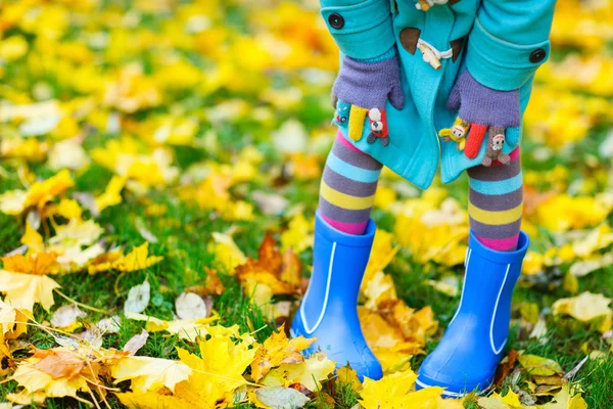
(1) Actual length of the blue rubber boot near (337, 298), please.
(a) 933 mm
(b) 428 mm
(c) 2033 mm
(d) 197 mm
Solution: d
(2) Measure the width of the colorful striped sock near (497, 203) from the image.
(a) 113 mm
(b) 37 mm
(c) 65 mm
(d) 196 mm
Solution: c
(3) How wide is the blue rubber boot near (337, 298), for grasping purposes?
(a) 39 mm
(b) 67 mm
Solution: b
(4) Figure out the length of the small animal toy figure near (378, 127).
(a) 95 mm
(b) 140 mm
(c) 65 mm
(d) 44 mm
Solution: d
(5) Please report the distance between the lens and the colorful striped sock near (497, 203).
(a) 2736 mm
(b) 1208 mm
(c) 4118 mm
(d) 1818 mm
Solution: b
